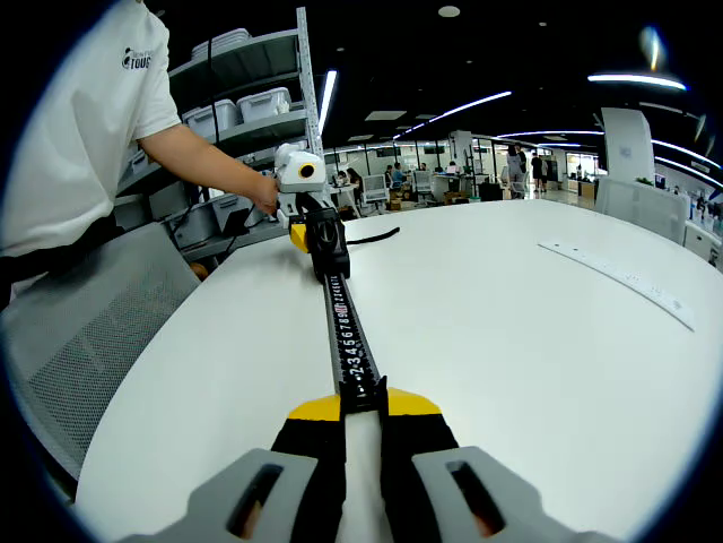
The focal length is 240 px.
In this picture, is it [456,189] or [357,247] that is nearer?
[357,247]

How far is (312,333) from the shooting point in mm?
194

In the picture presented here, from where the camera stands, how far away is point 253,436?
0.103m

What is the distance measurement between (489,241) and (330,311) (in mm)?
282

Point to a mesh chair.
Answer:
[92,328]

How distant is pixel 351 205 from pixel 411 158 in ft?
7.668

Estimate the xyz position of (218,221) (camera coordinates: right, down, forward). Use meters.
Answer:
(-0.887, -0.353, 1.221)

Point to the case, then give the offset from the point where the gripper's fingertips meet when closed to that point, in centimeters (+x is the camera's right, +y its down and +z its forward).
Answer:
(329, 242), offset (-4.6, -10.4, 14.7)

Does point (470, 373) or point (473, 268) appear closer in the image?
point (470, 373)

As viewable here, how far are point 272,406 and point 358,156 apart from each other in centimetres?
600.3

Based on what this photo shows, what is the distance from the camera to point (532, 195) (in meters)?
4.271

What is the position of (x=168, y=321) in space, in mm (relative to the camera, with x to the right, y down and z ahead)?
(-273, 59, 246)

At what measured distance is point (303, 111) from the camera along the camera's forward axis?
0.867 m

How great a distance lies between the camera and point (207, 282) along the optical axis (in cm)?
37.5

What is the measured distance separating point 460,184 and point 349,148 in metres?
2.776

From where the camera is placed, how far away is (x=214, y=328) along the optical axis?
0.715ft

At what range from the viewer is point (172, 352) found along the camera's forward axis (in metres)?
0.181

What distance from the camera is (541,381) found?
10.4 centimetres

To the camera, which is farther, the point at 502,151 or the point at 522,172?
the point at 502,151
